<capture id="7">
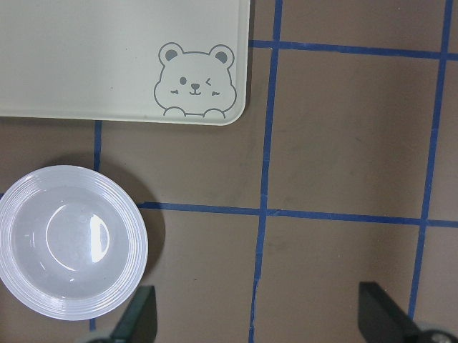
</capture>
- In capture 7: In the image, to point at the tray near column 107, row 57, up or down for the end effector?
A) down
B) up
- B
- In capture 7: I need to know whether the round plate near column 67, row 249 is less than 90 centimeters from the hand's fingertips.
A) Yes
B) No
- A
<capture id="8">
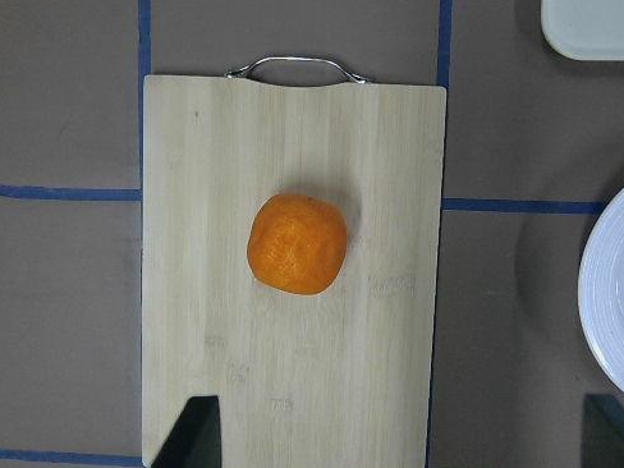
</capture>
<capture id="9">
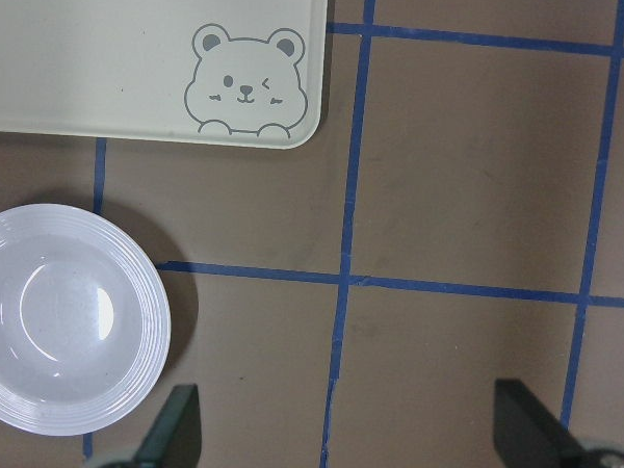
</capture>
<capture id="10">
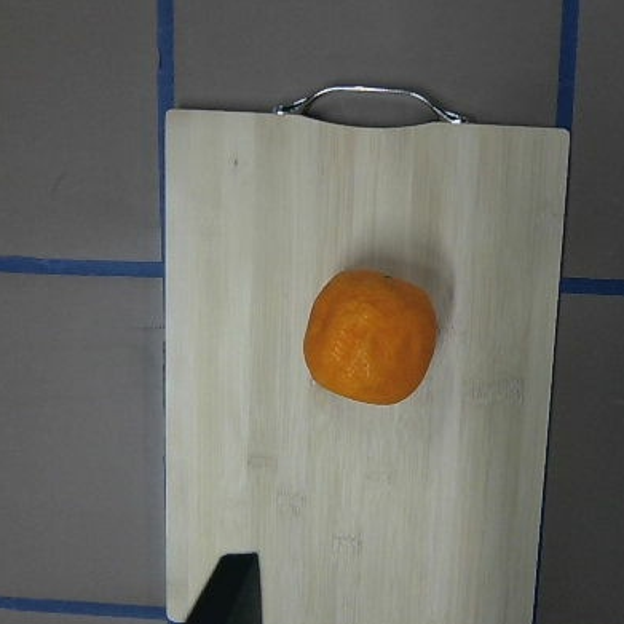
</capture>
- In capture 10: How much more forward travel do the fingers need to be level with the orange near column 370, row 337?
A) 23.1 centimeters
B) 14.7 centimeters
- A
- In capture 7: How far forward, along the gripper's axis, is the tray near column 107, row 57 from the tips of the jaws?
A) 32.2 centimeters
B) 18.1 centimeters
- A
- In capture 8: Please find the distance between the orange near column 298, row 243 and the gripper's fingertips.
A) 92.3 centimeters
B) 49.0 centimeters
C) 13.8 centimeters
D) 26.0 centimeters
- D
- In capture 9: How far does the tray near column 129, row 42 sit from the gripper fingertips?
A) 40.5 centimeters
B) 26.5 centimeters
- A
